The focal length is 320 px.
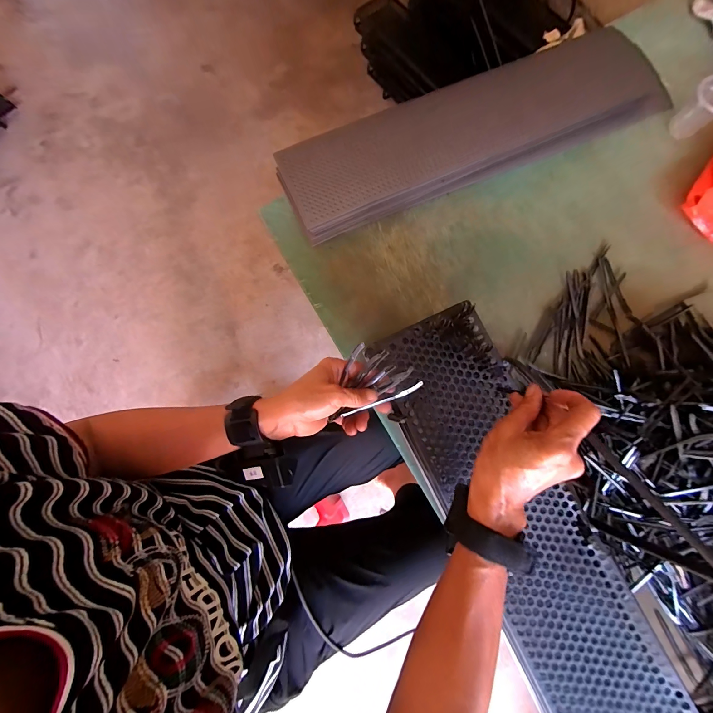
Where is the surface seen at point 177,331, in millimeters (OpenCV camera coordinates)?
(-587, -83, 1065)

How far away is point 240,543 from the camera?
38.5 centimetres

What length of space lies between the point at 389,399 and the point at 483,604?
19.3 cm

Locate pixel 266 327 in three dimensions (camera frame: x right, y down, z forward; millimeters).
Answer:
(-298, -95, 1070)

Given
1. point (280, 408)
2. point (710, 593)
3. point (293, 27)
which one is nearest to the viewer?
point (280, 408)

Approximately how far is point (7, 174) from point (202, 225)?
0.672 meters

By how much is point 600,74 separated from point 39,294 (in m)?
1.536

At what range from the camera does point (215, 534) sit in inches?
14.75

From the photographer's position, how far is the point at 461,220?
529 mm

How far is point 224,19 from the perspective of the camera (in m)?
1.214

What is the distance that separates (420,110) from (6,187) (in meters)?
1.408

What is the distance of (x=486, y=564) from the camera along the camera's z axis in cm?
26.3

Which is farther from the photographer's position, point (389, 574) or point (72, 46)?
point (72, 46)

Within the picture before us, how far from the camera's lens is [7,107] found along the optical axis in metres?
1.080

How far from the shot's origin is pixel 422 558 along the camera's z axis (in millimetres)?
474

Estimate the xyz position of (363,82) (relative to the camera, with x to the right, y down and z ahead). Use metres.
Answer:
(0.025, -0.982, 1.164)

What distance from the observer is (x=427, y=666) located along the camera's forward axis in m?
0.256

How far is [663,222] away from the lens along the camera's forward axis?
530 mm

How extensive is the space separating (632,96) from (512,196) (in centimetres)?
26.2

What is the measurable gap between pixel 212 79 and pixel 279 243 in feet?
3.727

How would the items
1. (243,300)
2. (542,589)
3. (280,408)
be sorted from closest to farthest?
(280,408) → (542,589) → (243,300)

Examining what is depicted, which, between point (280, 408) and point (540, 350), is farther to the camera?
point (540, 350)

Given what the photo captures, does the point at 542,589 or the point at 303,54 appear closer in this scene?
the point at 542,589
